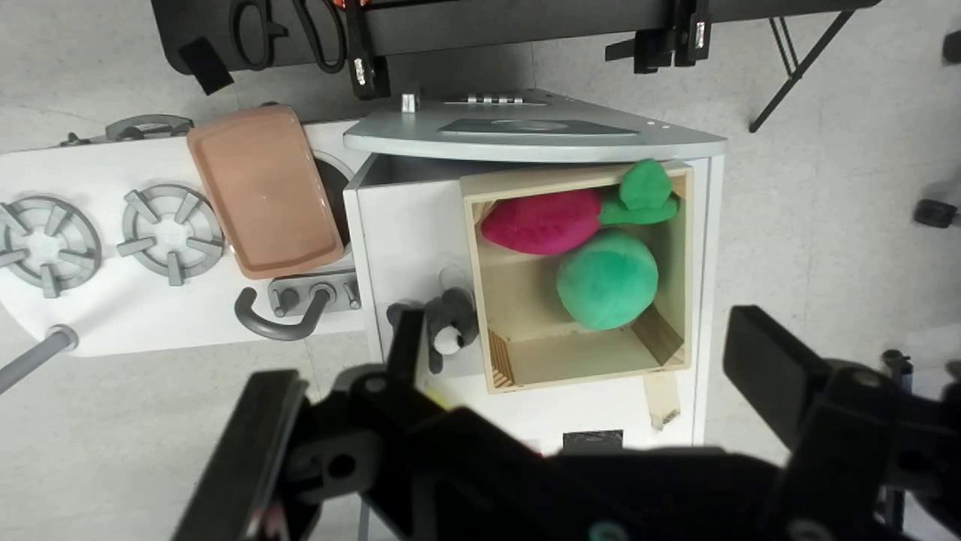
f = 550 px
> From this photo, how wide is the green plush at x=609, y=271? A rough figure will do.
I'd say 0.06 meters.
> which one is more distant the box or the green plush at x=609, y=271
The box.
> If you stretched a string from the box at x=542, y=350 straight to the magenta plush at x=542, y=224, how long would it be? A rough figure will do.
Approximately 0.11 meters.
